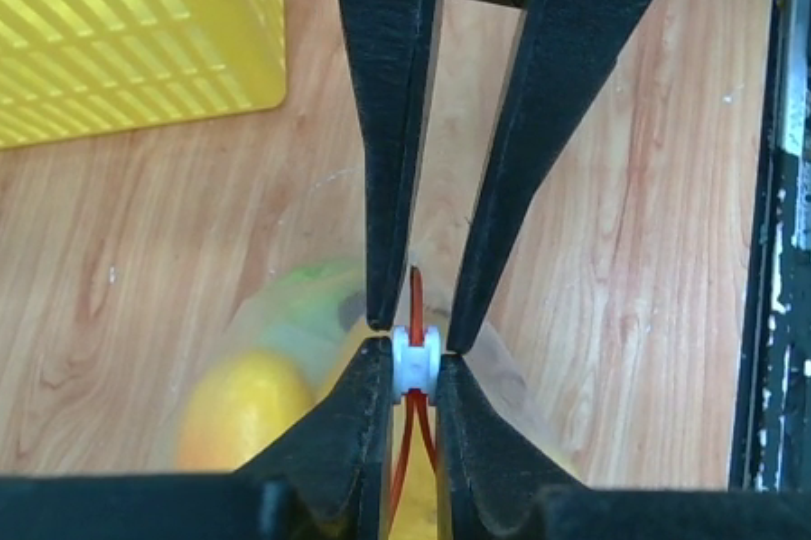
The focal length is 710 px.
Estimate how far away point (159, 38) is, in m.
0.326
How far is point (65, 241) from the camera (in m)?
0.424
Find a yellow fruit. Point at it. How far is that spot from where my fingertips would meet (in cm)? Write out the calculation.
Where the fingertips would meet: at (415, 361), depth ≈ 14.9 cm
Yellow fruit: at (253, 394), depth ≈ 23.8 cm
Forward = object depth - fingertip depth = 23.8 - 14.9 = 8.9 cm
Right of the fingertips ≈ -5.5 cm
Down from the fingertips ≈ 2.2 cm
Total distance = sqrt(forward^2 + right^2 + down^2) = sqrt(8.9^2 + (-5.5)^2 + 2.2^2) = 10.7 cm
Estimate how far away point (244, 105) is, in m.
0.407
